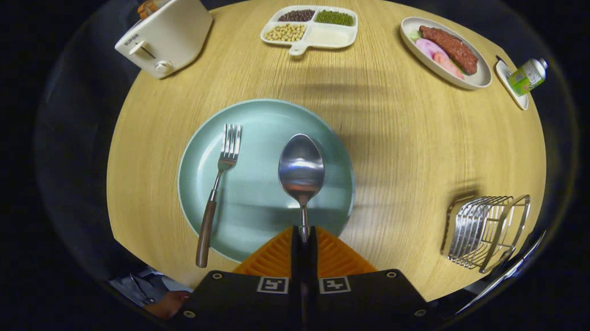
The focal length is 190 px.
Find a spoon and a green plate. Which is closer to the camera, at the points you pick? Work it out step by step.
Spoon: at (301, 170), depth ≈ 15.7 cm
Green plate: at (258, 210), depth ≈ 20.4 cm
Depths: 15.7 < 20.4
Answer: spoon
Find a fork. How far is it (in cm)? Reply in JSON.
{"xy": [233, 130], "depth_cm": 21.8}
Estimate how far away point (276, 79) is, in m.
0.243
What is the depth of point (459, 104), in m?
0.205
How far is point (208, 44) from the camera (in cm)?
28.0
